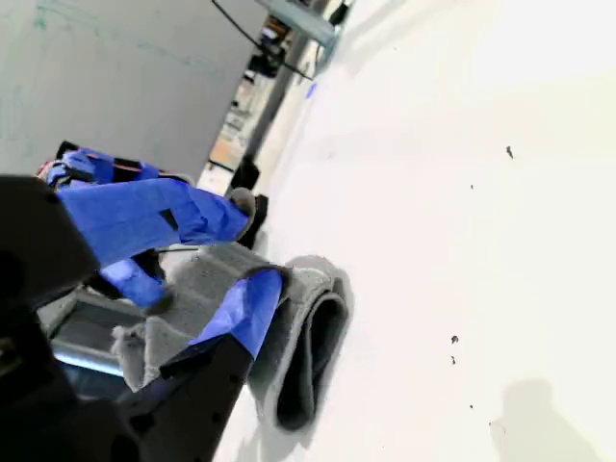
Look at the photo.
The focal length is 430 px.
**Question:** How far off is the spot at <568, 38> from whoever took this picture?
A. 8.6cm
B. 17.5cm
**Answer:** B

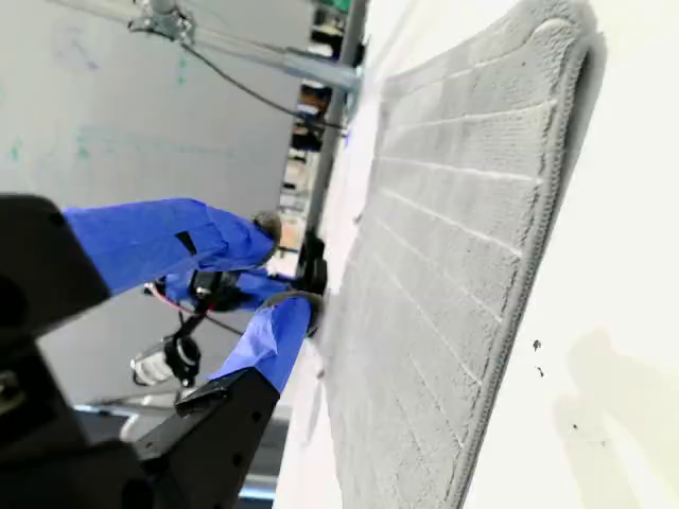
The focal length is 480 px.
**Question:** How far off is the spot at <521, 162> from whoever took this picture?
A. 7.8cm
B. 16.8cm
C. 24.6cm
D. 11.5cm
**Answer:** B

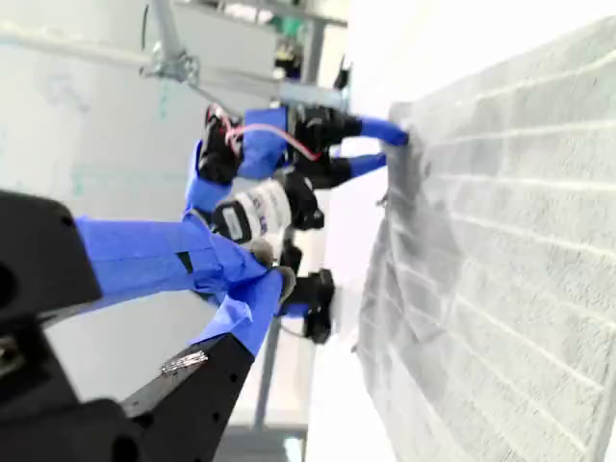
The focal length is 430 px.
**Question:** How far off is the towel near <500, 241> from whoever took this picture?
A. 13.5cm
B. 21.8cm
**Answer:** B

